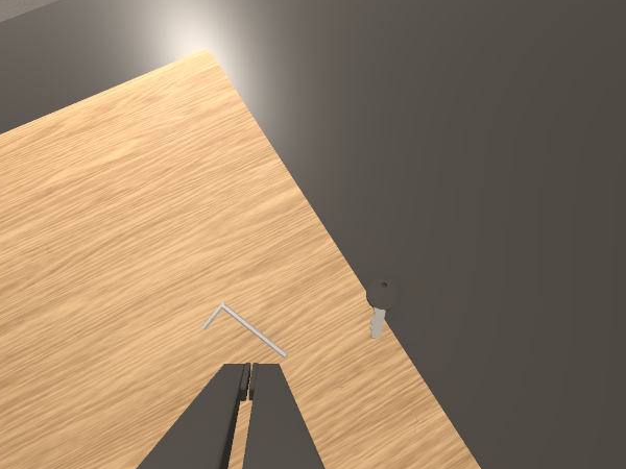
Question: From the wrist camera, does the spot at [437, 51] show up left or right of the gripper?
Answer: right

Question: Looking at this frame, should the TCP go left to align with the key located at [381, 302]? Write 1 for yes and 0 for no.
Answer: 0

Question: How much reach is still needed along the approach axis to get level with the hex key located at [246, 325]?
Answer: about 102 millimetres

